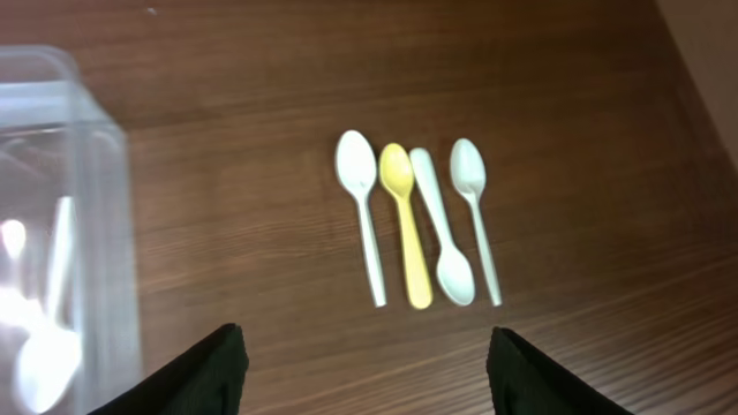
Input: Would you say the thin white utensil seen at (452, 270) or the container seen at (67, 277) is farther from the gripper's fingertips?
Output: The container.
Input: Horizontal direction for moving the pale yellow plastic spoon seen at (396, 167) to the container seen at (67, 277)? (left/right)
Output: Left.
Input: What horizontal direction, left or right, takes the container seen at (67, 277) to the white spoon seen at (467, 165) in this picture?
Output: Right.
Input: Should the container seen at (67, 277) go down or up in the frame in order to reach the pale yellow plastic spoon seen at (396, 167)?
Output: Up.
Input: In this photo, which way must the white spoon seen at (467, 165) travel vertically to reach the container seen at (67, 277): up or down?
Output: Down.
